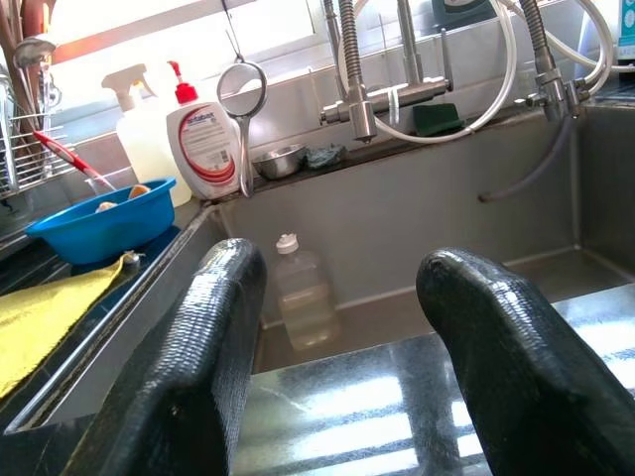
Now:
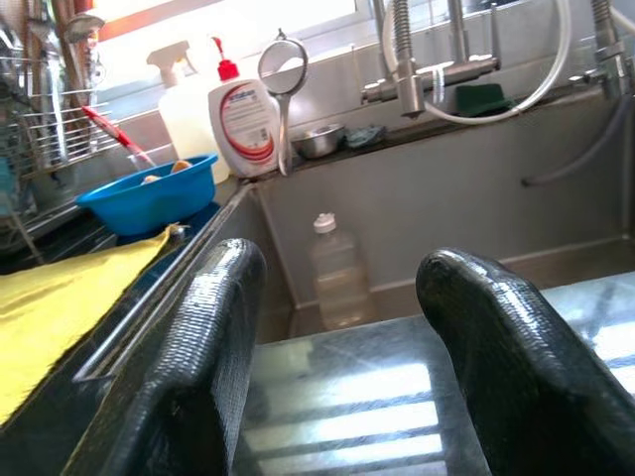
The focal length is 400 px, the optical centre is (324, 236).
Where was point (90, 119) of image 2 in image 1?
[43, 144]
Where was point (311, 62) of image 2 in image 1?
[269, 85]
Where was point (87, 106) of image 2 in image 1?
[40, 131]
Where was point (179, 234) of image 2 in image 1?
[133, 263]
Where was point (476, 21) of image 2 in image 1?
[428, 45]
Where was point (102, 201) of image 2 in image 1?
[54, 230]
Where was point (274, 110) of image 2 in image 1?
[234, 132]
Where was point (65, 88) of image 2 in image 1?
[15, 113]
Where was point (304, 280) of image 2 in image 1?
[270, 300]
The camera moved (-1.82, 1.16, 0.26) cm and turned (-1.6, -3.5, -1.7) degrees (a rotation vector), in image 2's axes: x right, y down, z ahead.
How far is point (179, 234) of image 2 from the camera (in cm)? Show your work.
Same point in image 1: (133, 263)
Lens distortion: small
With the camera's turn undone = (133, 263) rotated by (1.6, 3.5, 1.7) degrees = (162, 246)
Shift in x = 162 - 179 = -17 px
Pixels from centre = 162 - 324 = -162 px
Depth = (focal length · move right - pixels from centre · move ahead) / shift = (400 · (-1.82) - (-162) · 0.26) / (-17) = (-728 - (-42.12)) / (-17) = -685.88 / (-17) = 40.3 cm
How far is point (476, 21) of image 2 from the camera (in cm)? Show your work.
Same point in image 1: (428, 45)
Lens distortion: small
With the camera's turn undone = (428, 45) rotated by (1.6, 3.5, 1.7) degrees = (462, 31)
Shift in x = 462 - 476 = -14 px
Pixels from centre = 462 - 324 = 138 px
Depth = (focal length · move right - pixels from centre · move ahead) / shift = (400 · (-1.82) - 138 · 0.26) / (-14) = (-728 - 35.88) / (-14) = -763.88 / (-14) = 54.6 cm
